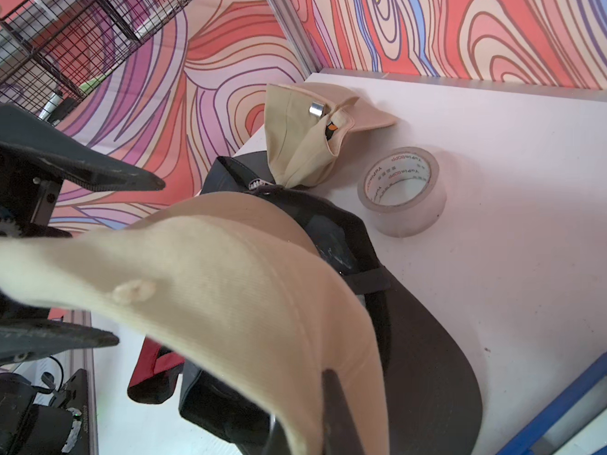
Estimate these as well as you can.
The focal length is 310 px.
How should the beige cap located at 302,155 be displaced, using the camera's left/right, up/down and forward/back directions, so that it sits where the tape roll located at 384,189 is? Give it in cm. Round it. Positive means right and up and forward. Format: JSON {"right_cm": 11, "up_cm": -4, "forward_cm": 0}
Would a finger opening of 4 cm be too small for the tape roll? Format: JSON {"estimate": true}
